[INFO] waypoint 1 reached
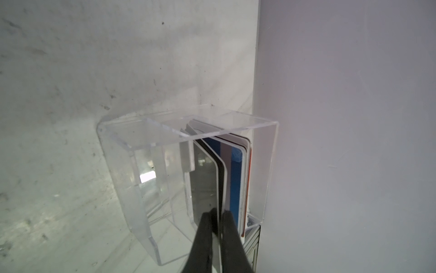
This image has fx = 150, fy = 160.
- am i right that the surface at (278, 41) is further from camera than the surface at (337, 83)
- Yes
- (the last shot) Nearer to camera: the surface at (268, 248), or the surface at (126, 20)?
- The surface at (126, 20)
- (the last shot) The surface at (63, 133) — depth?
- About 97 mm
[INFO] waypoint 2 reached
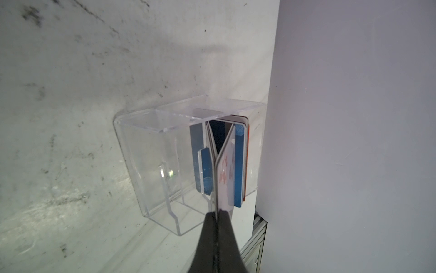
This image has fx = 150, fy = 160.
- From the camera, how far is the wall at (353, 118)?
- About 251 mm
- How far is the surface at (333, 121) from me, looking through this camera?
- About 272 mm
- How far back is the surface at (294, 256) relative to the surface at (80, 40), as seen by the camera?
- About 332 mm
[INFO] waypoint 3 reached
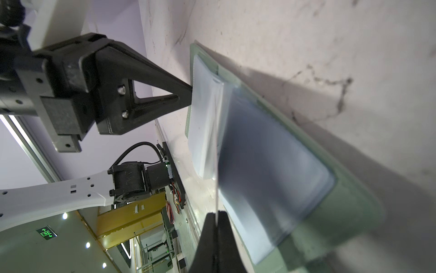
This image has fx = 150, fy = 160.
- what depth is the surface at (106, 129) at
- About 135 mm
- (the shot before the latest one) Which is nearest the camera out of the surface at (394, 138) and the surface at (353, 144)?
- The surface at (394, 138)
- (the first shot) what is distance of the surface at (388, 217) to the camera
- About 235 mm
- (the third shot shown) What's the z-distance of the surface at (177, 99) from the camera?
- About 155 mm
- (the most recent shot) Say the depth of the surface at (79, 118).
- About 103 mm
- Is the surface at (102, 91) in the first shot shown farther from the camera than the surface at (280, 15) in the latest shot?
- Yes
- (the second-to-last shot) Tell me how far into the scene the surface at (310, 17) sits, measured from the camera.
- About 252 mm
